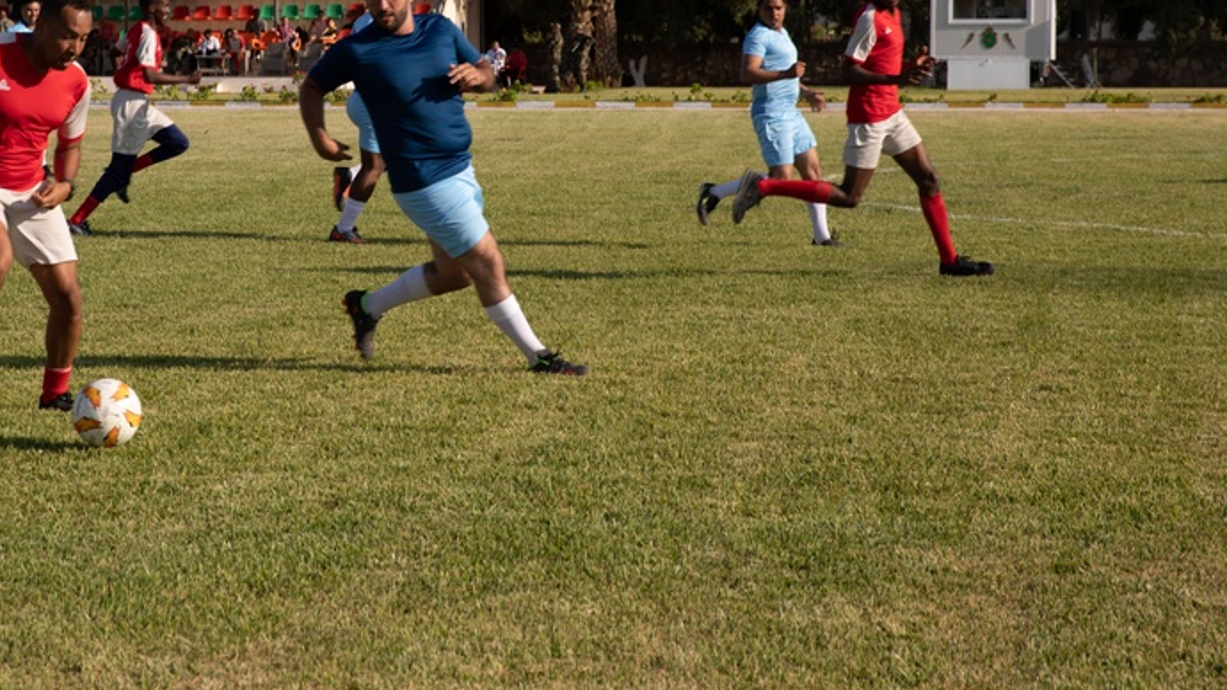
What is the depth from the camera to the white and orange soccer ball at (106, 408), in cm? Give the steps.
Edges: (70, 414), (142, 414)
Real size across the view ≈ 27.4 cm
Size in pixels = 142 − 70 = 72 px
Focal length ≈ 1710 px
Depth = focal length × real size / size in pixels = 1710 × 27.4 / 72 = 650.8 cm
